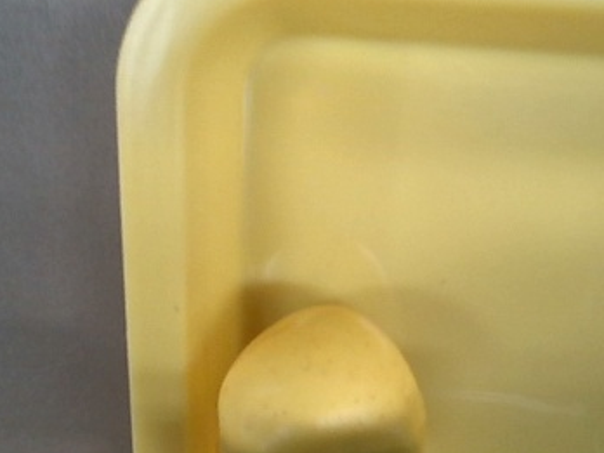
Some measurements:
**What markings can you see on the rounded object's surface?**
It has faint small speckles on a mostly smooth surface.

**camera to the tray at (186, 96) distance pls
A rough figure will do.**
Depth: 16 centimetres.

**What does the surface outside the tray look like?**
A plain grey surface

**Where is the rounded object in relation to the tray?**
The rounded object is inside the tray, near its left side.

